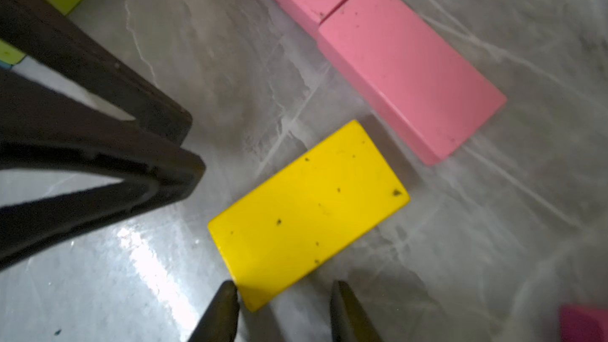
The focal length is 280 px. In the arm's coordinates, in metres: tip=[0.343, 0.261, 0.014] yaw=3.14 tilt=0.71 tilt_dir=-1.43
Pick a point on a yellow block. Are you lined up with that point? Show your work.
Yellow block: pixel (309, 213)
Spot straight below the gripper: (287, 293)
Offset right in the picture: about 0.008 m
Offset up in the picture: about 0.026 m
Picture right, in the arm's axes = (cos(yaw), sin(yaw)) = (cos(3.14), sin(3.14)) = (-1.000, 0.002)
Picture up, in the arm's axes = (-sin(yaw), cos(yaw)) = (-0.002, -1.000)
Move = offset right * picture right + offset up * picture up = 0.008 * (-1.000, 0.002) + 0.026 * (-0.002, -1.000) = (-0.008, -0.026) m
New position = tip + move = (0.343, 0.261) + (-0.008, -0.026) = (0.335, 0.235) m
Length of the move = sqrt((-0.008)^2 + (-0.026)^2) = 0.027 m
Lined up (within 0.02 m)? 0.027 >= 0.02, so no
